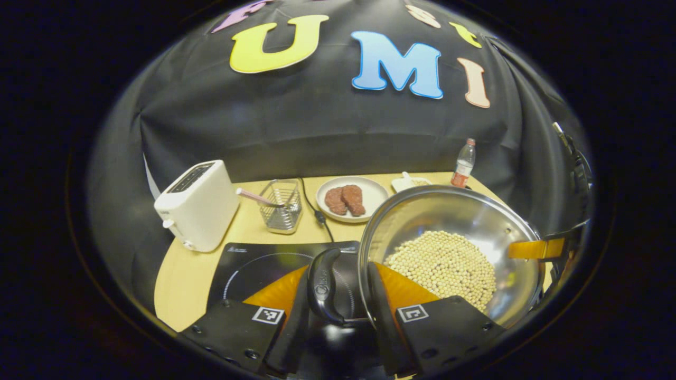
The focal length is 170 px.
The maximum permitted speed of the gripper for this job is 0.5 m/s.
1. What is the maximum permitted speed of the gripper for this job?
0.5 m/s
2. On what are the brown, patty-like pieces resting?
The brown pieces are resting on a round, light-coloured plate.
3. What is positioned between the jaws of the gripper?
A black, curved handle
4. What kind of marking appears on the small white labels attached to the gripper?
Black-and-white square fiducial patterns
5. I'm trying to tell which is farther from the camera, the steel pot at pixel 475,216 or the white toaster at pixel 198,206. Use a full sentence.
Between the steel pot at pixel 475,216 and the white toaster at pixel 198,206, the more distant from the lens is the white toaster.
